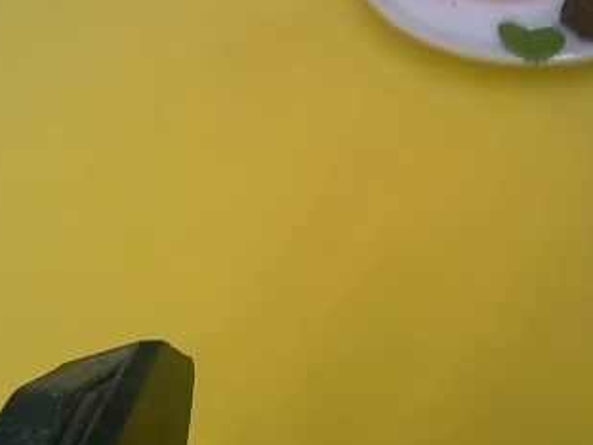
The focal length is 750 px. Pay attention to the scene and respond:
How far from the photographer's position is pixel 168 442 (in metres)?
0.09

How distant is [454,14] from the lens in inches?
9.72

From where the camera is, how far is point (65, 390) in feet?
0.25

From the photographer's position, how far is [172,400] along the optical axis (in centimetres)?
9.2

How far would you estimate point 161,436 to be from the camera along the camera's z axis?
0.09m

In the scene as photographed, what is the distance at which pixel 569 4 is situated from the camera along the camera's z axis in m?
0.23

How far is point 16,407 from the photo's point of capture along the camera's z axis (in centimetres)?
7.4

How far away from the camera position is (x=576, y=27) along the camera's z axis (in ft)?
0.75

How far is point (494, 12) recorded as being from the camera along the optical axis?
24.3 centimetres
